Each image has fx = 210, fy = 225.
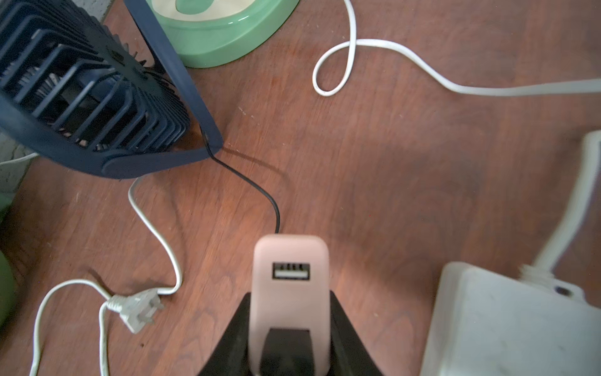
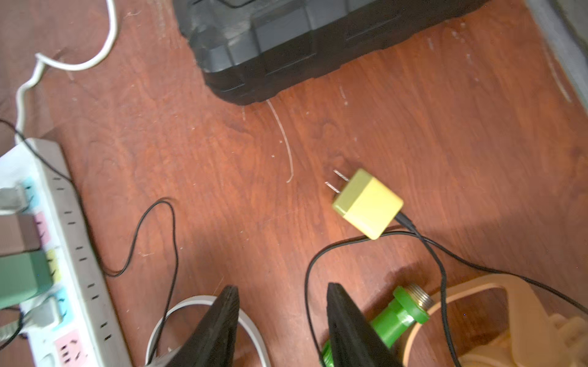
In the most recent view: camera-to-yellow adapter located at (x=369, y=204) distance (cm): 16.3
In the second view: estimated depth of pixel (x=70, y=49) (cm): 26.4
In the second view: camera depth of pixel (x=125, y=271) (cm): 23.3
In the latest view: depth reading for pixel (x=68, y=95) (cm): 26.1
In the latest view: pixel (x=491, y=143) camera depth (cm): 17.5
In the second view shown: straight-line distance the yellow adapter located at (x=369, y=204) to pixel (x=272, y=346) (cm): 15.9
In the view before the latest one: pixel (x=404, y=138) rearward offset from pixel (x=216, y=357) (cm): 13.3
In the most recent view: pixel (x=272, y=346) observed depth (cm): 19.9
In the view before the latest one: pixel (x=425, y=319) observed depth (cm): 16.2
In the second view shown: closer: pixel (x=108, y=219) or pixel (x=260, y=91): pixel (x=260, y=91)
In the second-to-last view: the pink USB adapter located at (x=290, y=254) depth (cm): 7.4
